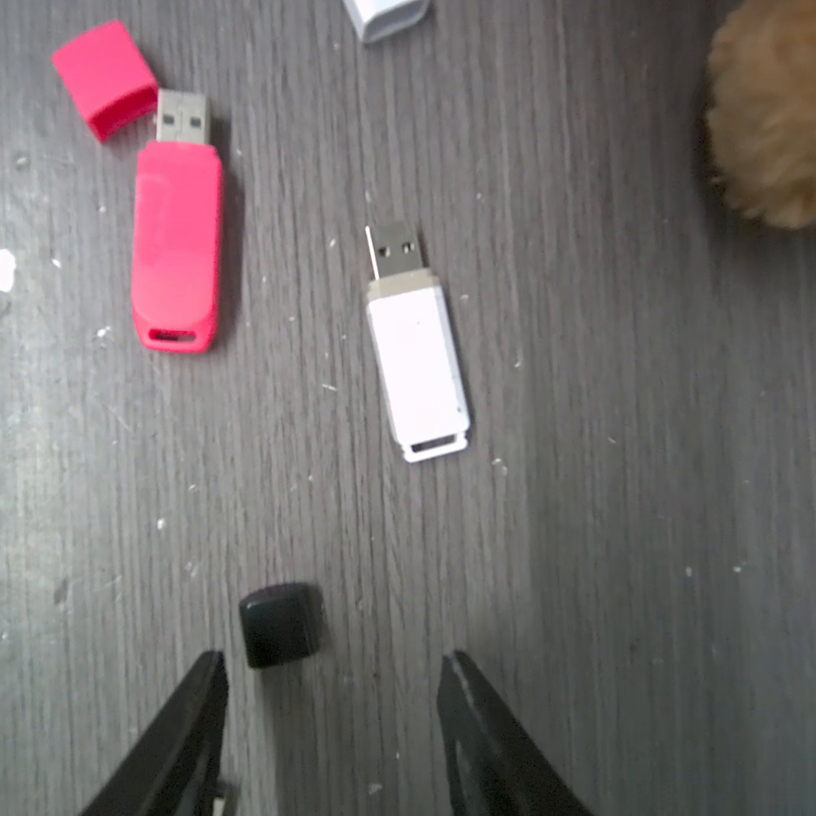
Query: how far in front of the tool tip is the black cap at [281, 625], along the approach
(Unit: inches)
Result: 0.5 inches
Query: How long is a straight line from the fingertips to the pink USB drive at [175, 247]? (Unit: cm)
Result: 9.4 centimetres
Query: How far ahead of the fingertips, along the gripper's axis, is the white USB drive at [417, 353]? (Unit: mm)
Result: 41 millimetres
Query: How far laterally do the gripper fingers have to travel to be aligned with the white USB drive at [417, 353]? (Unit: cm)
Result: right by 1.7 centimetres
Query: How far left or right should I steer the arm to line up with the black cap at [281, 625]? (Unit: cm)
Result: left by 1.5 centimetres
